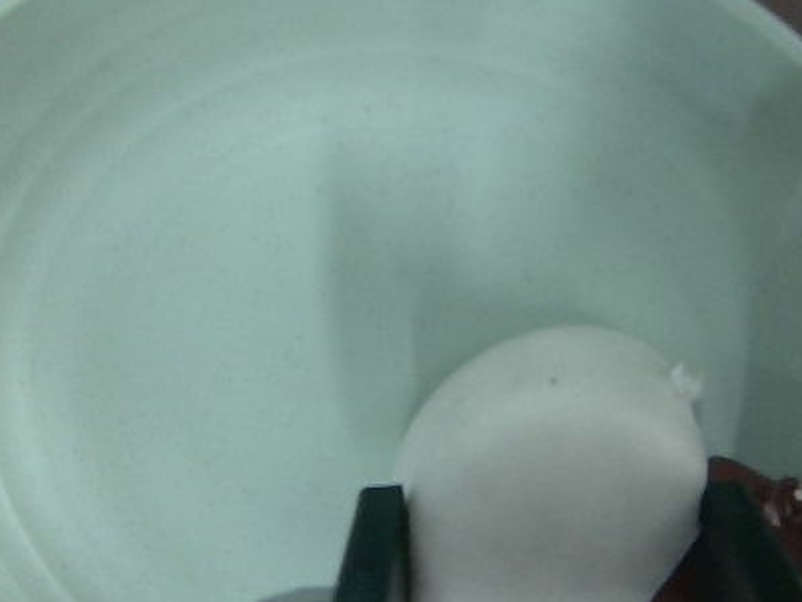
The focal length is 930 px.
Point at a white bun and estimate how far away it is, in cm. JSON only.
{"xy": [552, 506], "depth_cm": 14.7}
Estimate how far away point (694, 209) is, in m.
0.16
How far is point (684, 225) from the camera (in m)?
0.16
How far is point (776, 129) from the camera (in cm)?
14.8
